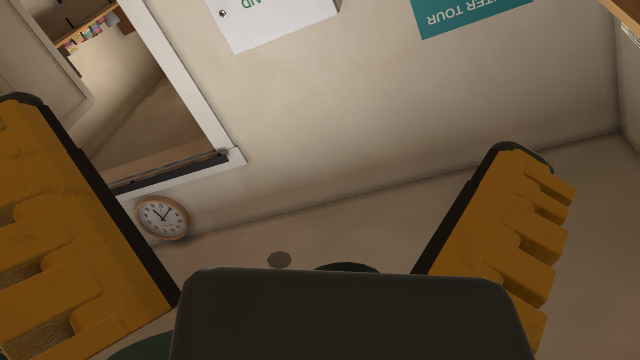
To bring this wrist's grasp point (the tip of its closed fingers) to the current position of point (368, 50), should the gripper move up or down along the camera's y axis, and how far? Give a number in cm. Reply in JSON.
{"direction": "up", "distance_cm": 42.9}

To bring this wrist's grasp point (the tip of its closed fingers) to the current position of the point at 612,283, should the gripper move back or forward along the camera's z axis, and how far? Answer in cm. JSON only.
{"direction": "forward", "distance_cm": 106.4}

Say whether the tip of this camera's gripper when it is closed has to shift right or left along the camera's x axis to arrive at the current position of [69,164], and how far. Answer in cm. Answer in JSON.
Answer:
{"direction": "left", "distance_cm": 4.1}

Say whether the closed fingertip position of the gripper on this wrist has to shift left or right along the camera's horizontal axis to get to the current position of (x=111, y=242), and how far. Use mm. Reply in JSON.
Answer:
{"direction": "left", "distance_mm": 27}

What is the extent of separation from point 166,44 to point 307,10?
1.861 feet

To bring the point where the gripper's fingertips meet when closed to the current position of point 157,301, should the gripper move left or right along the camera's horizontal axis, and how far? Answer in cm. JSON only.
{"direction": "left", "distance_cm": 1.7}

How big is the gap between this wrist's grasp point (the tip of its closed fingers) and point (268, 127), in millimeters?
1674

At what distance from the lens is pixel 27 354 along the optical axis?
0.073m

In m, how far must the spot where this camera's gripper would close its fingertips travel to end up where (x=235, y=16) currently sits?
1.351

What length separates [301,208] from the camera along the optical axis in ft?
6.645

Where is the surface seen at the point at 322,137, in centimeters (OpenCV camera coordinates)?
(1.0, -16.5, 177.8)

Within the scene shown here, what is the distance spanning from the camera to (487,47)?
4.863ft

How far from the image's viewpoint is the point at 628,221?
131.4 centimetres

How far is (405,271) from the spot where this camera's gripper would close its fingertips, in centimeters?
144.3

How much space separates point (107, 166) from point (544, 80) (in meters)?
3.088

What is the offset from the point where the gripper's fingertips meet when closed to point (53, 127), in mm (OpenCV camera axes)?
(-49, -6, -27)

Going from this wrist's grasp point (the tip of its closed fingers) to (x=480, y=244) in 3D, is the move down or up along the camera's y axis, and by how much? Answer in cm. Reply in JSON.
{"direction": "down", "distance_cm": 2.0}

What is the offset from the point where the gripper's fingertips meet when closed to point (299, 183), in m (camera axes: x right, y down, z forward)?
(-0.076, 0.021, 1.808)

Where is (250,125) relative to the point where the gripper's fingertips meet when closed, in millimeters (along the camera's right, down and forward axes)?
(-260, -206, 1656)

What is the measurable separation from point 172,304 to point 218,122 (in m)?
1.754
